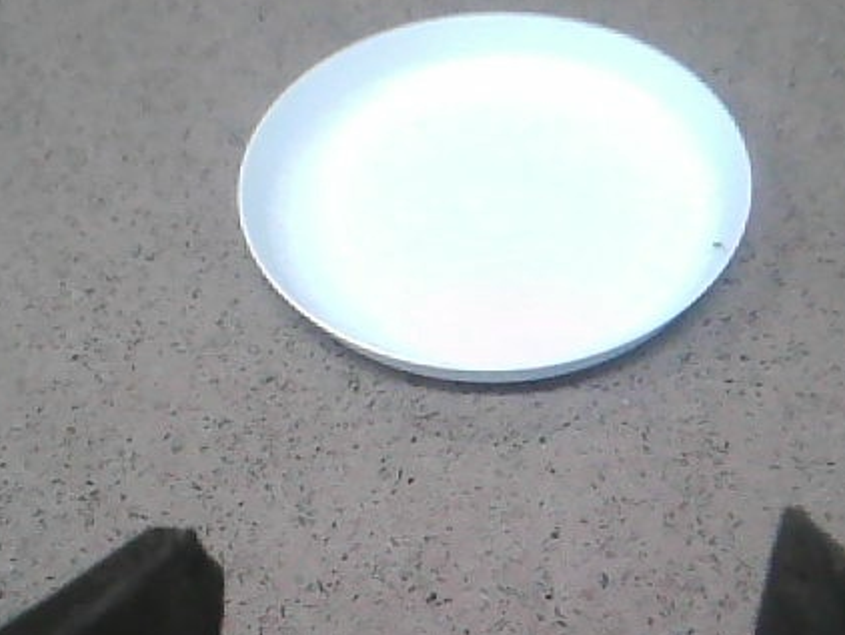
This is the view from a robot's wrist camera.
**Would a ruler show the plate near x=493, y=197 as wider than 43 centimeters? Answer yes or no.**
no

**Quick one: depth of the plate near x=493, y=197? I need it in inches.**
14.8 inches

